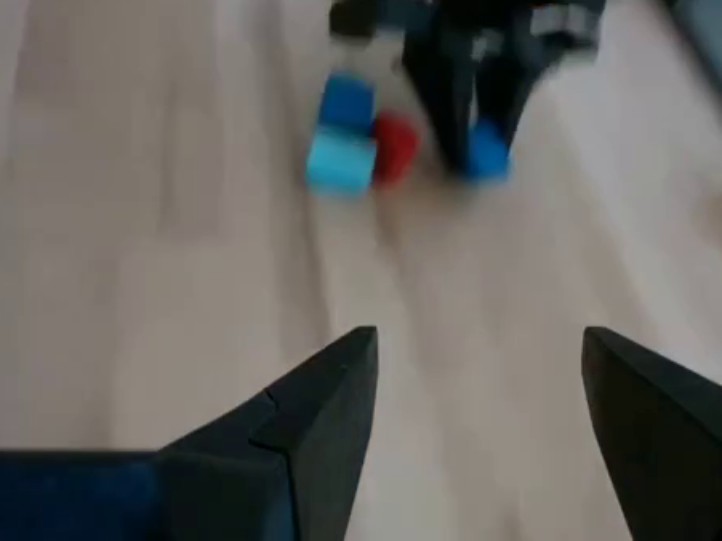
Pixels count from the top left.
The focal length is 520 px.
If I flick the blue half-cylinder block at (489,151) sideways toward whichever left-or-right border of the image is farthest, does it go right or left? Left
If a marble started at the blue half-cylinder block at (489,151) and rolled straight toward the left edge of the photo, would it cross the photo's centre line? Yes
